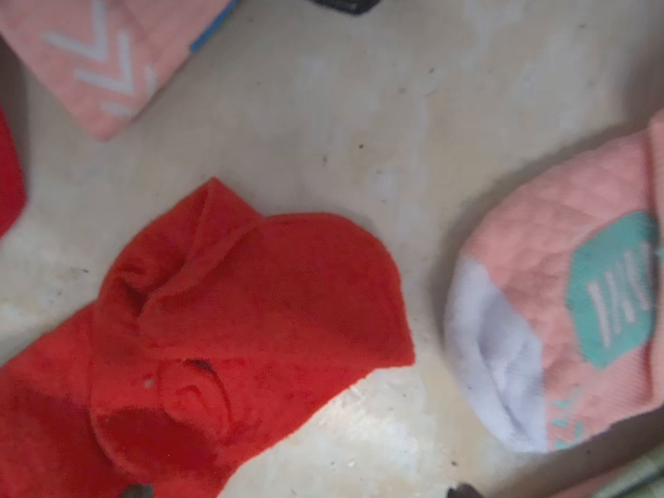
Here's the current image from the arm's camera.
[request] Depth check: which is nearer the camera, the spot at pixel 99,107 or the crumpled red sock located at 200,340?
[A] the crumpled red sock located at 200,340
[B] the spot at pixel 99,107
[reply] [B] the spot at pixel 99,107
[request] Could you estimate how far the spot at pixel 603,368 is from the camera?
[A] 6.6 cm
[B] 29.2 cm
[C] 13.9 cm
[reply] [C] 13.9 cm
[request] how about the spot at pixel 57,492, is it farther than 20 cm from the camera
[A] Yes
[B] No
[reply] [B] No
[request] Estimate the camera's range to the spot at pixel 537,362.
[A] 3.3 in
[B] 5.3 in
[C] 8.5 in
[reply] [B] 5.3 in
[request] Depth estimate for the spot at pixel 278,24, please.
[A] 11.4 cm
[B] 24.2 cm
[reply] [A] 11.4 cm
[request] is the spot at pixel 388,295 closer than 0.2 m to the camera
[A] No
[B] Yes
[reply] [B] Yes
